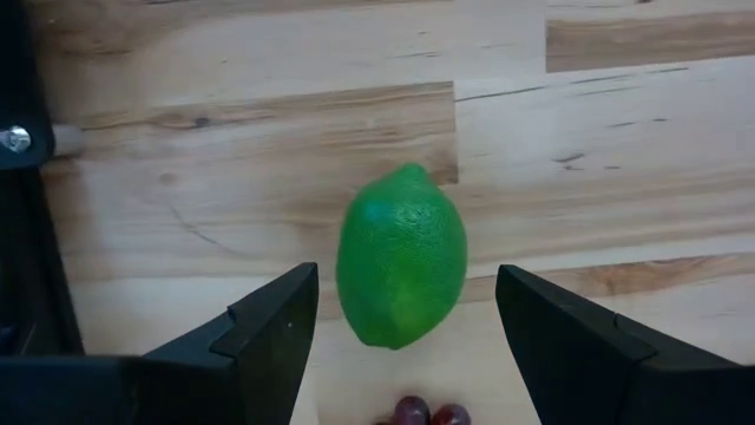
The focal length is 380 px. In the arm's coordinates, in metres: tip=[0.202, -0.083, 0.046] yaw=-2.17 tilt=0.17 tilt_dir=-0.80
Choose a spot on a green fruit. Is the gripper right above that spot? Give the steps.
Green fruit: pixel (402, 249)
Going straight down, the gripper lands at: (409, 264)
Offset right in the image ≈ -0.002 m
Offset up in the image ≈ 0.005 m
Image right, in the arm's axes = (cos(yaw), sin(yaw)) = (cos(-2.17), sin(-2.17)) = (-0.564, -0.826)
Image up, in the arm's axes = (-sin(yaw), cos(yaw)) = (0.826, -0.564)
Move = offset right × image right + offset up × image up = -0.002 × (-0.564, -0.826) + 0.005 × (0.826, -0.564) = (0.005, -0.001) m
Target = tip + move = (0.202, -0.083) + (0.005, -0.001) = (0.207, -0.084) m
Length of the move = √(0.005² + (-0.001)²) = 0.005 m
Lined up (within 0.02 m)? 0.005 < 0.02, so yes
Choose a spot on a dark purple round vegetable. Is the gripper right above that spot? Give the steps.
Dark purple round vegetable: pixel (407, 407)
Going straight down, the gripper lands at: (409, 264)
Offset right in the image ≈ 0.005 m
Offset up in the image ≈ -0.084 m
Image right, in the arm's axes = (cos(yaw), sin(yaw)) = (cos(-2.17), sin(-2.17)) = (-0.564, -0.826)
Image up, in the arm's axes = (-sin(yaw), cos(yaw)) = (0.826, -0.564)
Move = offset right × image right + offset up × image up = 0.005 × (-0.564, -0.826) + (-0.084) × (0.826, -0.564) = (-0.072, 0.043) m
Target = tip + move = (0.202, -0.083) + (-0.072, 0.043) = (0.130, -0.040) m
Length of the move = √((-0.072)² + 0.043²) = 0.084 m
Lined up (within 0.02 m)? 0.084 ≥ 0.02, so no
